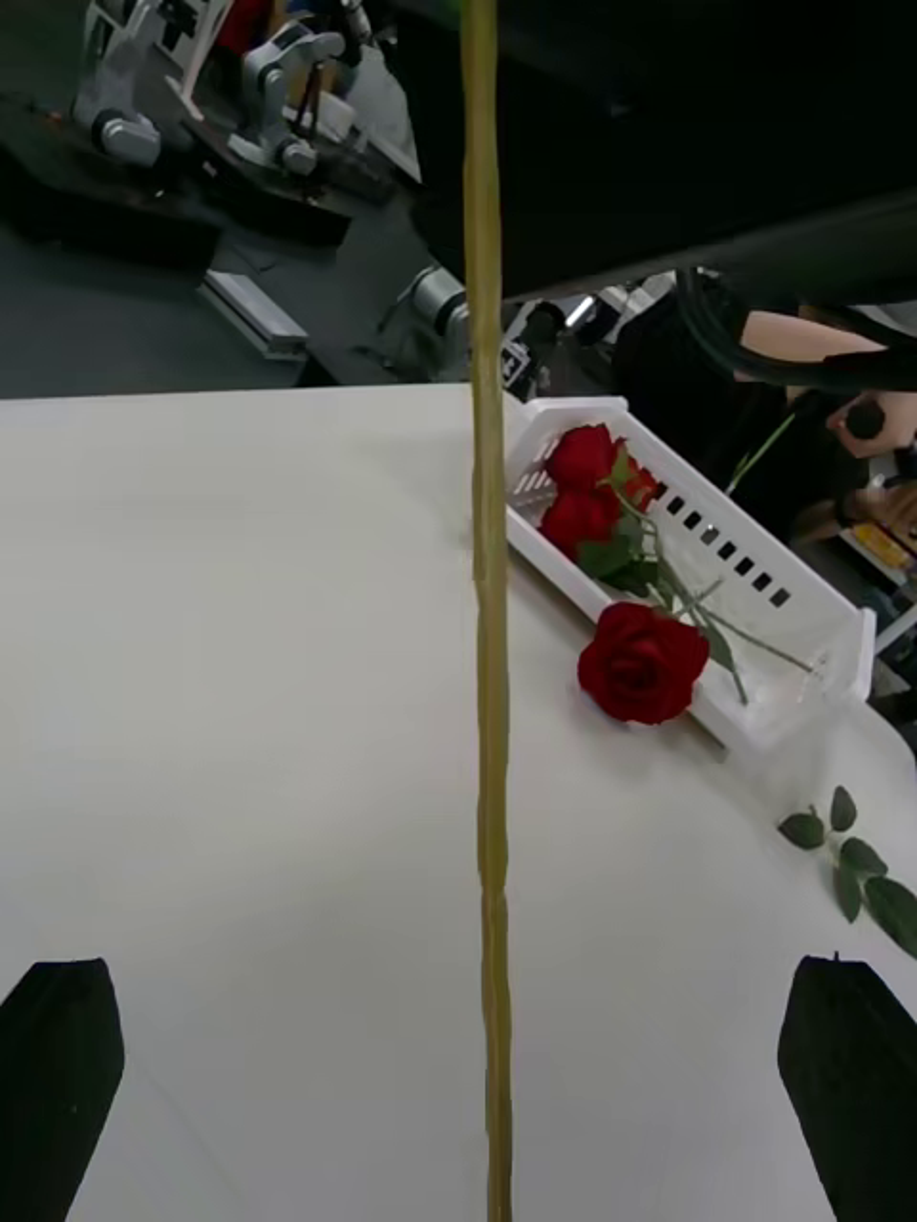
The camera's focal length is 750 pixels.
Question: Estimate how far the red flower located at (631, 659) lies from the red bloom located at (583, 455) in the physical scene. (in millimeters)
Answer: 240 mm

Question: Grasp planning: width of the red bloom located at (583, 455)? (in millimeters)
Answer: 73 mm

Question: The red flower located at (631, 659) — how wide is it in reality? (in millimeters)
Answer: 81 mm

